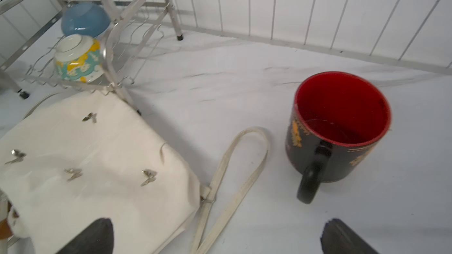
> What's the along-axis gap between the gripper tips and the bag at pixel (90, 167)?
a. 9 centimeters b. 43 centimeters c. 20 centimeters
c.
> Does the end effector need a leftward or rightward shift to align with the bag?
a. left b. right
a.
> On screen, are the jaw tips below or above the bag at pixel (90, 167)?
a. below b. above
a.
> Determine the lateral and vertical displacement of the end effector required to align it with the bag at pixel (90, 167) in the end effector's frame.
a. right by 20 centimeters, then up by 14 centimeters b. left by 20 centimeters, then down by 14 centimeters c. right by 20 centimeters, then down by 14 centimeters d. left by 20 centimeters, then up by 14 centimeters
b.
